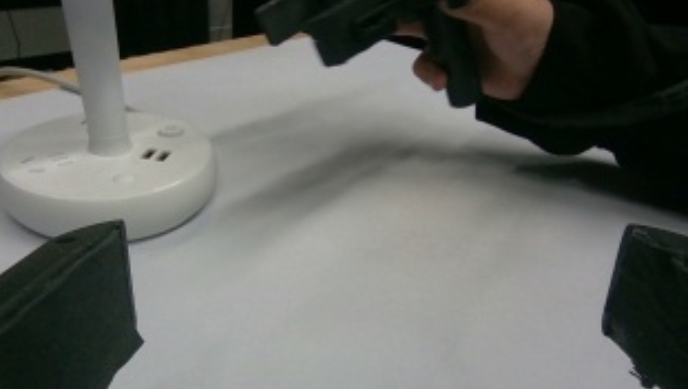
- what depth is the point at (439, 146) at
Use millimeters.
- About 408 mm
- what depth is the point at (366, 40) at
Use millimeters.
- About 230 mm
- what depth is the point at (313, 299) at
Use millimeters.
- About 229 mm
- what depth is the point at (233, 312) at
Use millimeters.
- About 215 mm
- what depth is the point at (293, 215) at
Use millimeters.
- About 291 mm
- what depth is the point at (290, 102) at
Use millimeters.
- About 454 mm
